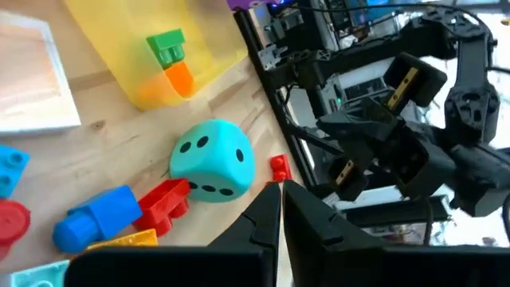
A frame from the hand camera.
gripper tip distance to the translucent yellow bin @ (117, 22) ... 23.8 cm
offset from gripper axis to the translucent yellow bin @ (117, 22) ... 14.3 cm left, then 8.3 cm up
